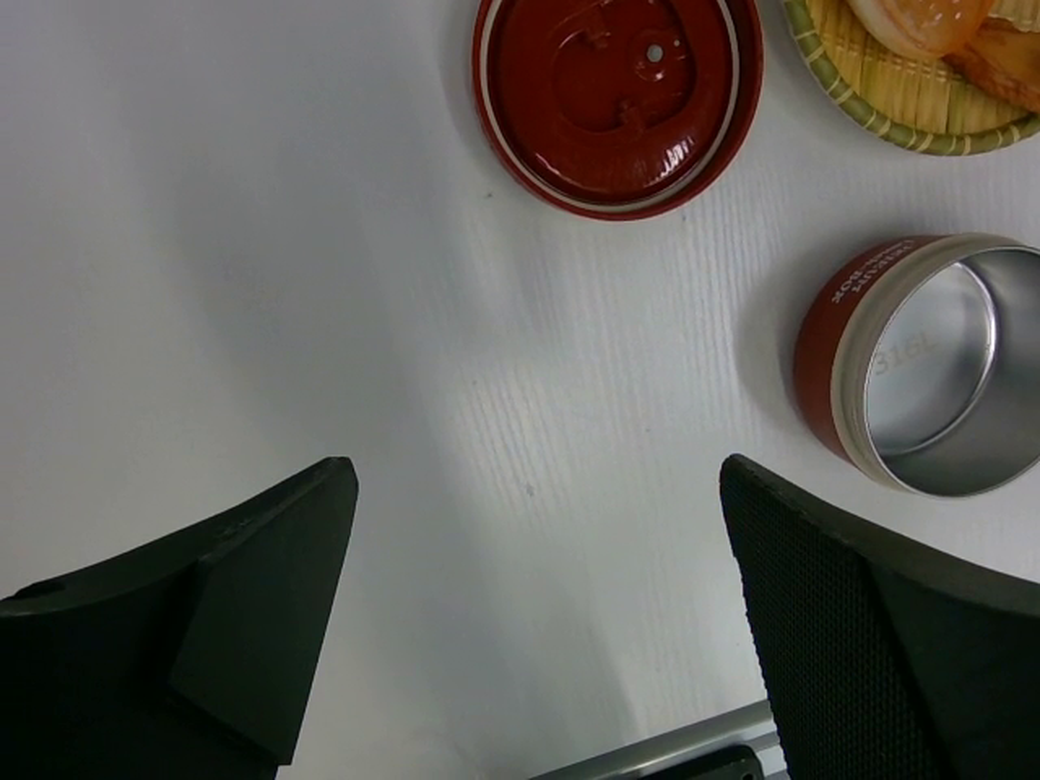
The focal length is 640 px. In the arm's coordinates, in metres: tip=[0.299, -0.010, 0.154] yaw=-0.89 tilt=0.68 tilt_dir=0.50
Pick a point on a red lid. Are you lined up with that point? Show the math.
Red lid: at (615, 104)
Where the gripper would land, going straight down: (489, 371)
Error right in the image ≈ 0.053 m
Error up in the image ≈ 0.112 m
Image right, in the arm's axes = (cos(yaw), sin(yaw)) = (cos(-0.89), sin(-0.89)) = (0.629, -0.777)
Image up, in the arm's axes = (-sin(yaw), cos(yaw)) = (0.777, 0.629)
Move = error right * image right + error up * image up = 0.053 * (0.629, -0.777) + 0.112 * (0.777, 0.629) = (0.120, 0.029) m
Target = tip + move = (0.299, -0.010) + (0.120, 0.029) = (0.419, 0.019) m
Length of the move = sqrt(0.120^2 + 0.029^2) = 0.123 m
Lined up (within 0.02 m)? 0.123 >= 0.02, so no
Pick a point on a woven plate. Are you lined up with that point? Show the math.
Woven plate: at (918, 106)
Where the gripper would land, going straight down: (489, 371)
Error right in the image ≈ 0.184 m
Error up in the image ≈ 0.113 m
Image right, in the arm's axes = (cos(yaw), sin(yaw)) = (cos(-0.89), sin(-0.89)) = (0.629, -0.777)
Image up, in the arm's axes = (-sin(yaw), cos(yaw)) = (0.777, 0.629)
Move = error right * image right + error up * image up = 0.184 * (0.629, -0.777) + 0.113 * (0.777, 0.629) = (0.204, -0.072) m
Target = tip + move = (0.299, -0.010) + (0.204, -0.072) = (0.503, -0.082) m
Length of the move = sqrt(0.204^2 + (-0.072)^2) = 0.216 m
Lined up (within 0.02 m)? 0.216 >= 0.02, so no
